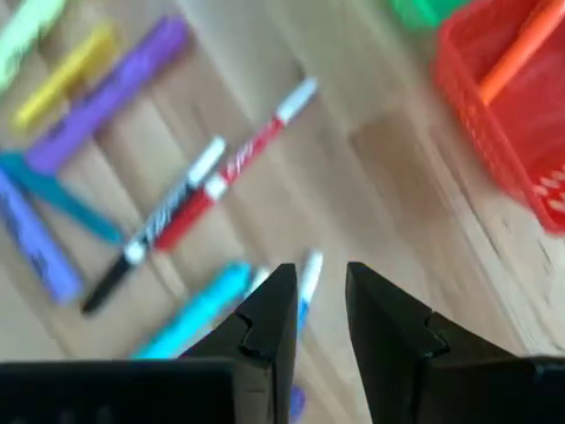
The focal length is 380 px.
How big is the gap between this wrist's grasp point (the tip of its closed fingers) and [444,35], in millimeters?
126

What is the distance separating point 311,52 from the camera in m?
0.227

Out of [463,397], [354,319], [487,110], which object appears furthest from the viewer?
[487,110]

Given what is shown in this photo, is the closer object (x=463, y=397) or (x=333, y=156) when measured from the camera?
(x=463, y=397)

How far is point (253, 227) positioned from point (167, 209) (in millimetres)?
52

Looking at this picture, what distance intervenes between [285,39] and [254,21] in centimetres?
2.1

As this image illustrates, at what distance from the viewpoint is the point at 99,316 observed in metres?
0.248

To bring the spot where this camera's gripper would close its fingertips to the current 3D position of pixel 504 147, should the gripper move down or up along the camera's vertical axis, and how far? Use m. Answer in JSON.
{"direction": "up", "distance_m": 0.049}

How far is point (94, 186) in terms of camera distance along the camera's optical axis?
0.240 metres

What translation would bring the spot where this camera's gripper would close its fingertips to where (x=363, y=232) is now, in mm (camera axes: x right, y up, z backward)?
(37, 6, -126)

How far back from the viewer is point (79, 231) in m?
0.241

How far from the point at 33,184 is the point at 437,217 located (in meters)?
0.245

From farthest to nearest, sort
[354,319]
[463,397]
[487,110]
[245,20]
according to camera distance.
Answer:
[245,20]
[487,110]
[354,319]
[463,397]

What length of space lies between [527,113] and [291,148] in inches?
5.50

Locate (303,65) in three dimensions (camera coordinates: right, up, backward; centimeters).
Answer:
(1.2, 8.7, -22.8)

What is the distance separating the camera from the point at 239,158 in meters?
0.226

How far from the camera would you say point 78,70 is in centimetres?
22.7

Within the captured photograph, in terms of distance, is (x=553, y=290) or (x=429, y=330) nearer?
(x=429, y=330)

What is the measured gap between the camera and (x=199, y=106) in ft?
0.763

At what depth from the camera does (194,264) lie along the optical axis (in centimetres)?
24.2

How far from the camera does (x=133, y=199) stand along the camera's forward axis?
24.0 cm

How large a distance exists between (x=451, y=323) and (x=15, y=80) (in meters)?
0.274

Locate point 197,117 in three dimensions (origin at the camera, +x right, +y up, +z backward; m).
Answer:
(-0.052, 0.057, -0.233)

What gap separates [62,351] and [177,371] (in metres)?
0.265

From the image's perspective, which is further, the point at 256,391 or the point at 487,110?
the point at 487,110

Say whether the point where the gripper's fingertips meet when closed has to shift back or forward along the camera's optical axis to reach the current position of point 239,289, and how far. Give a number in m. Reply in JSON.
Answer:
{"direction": "forward", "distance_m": 0.124}

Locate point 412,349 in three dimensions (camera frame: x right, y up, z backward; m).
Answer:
(0.021, -0.022, -0.061)
